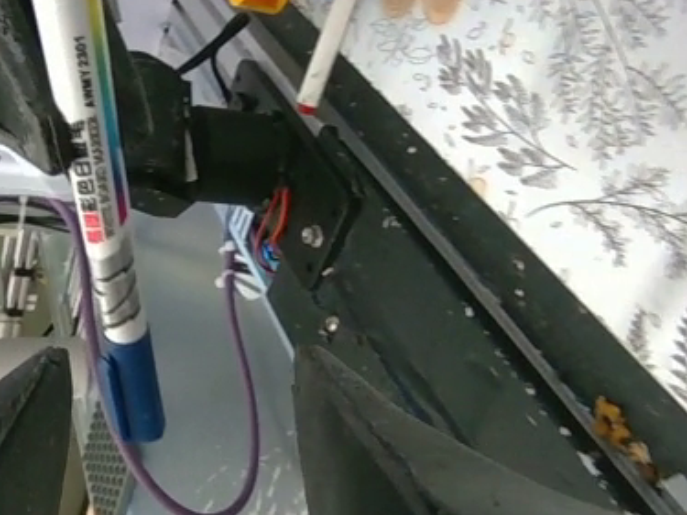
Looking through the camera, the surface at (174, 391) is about 68.3 cm away.
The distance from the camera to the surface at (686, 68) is 30.2 cm.
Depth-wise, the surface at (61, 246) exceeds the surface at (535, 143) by 76.4 cm.
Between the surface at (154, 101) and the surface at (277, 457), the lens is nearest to the surface at (154, 101).
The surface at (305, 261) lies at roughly 49.3 cm from the camera.
